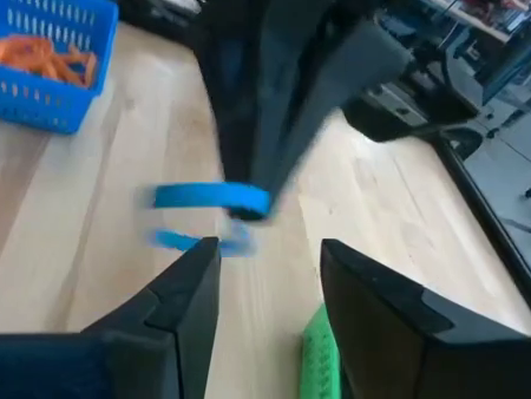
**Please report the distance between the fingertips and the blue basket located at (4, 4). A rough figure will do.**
0.36 metres, roughly.

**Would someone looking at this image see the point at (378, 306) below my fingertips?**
Yes.

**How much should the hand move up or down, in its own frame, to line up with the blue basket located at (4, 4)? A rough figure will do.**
You'd move 0.09 metres up.

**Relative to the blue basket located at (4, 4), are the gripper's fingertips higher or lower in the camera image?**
In the camera image, the gripper's fingertips appear lower than the blue basket located at (4, 4).

